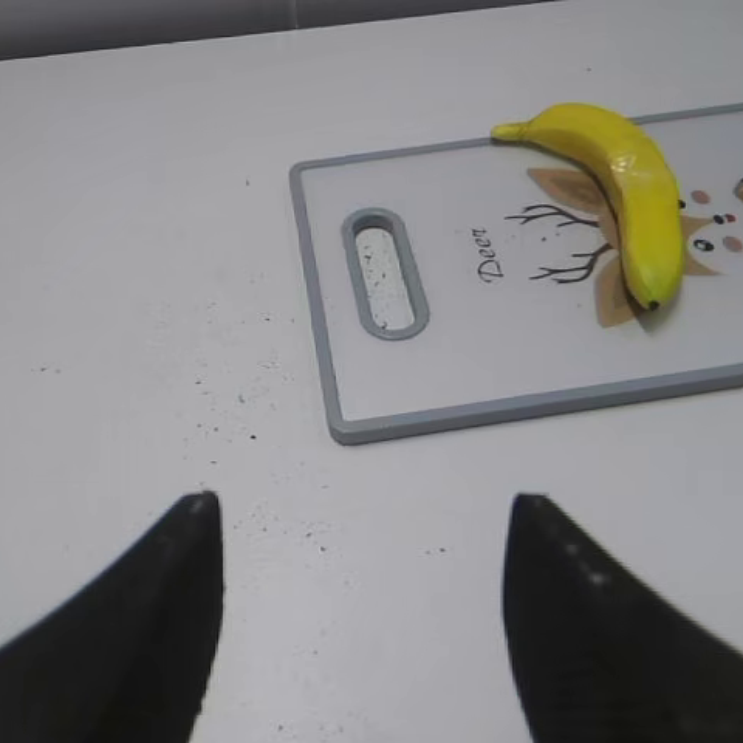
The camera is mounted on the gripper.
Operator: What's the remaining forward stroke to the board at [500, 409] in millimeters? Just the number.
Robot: 263
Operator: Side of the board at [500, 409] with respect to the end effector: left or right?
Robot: right
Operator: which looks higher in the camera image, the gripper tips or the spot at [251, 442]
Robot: the spot at [251, 442]
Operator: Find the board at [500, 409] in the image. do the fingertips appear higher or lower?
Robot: lower
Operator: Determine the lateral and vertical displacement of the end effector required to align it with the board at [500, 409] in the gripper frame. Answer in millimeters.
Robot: 76 to the right, 97 down
